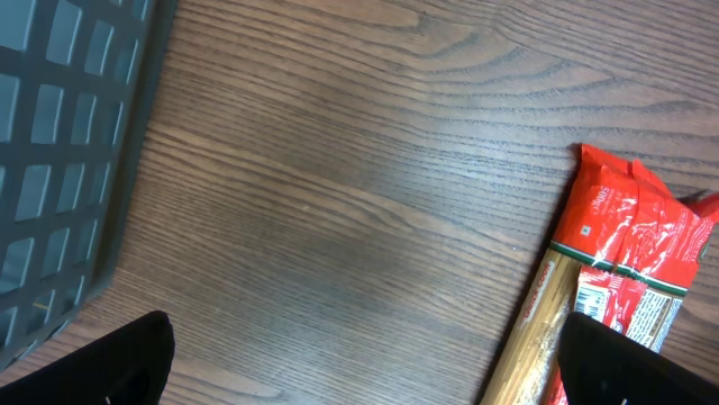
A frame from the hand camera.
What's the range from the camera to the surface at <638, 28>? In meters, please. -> 0.231 m
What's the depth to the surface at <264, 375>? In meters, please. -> 0.267 m
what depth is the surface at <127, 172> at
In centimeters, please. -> 24.8 cm
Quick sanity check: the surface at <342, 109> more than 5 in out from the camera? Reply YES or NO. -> YES
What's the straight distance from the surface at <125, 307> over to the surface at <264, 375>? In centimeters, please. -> 11.5 cm
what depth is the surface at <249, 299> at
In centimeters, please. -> 26.2 cm
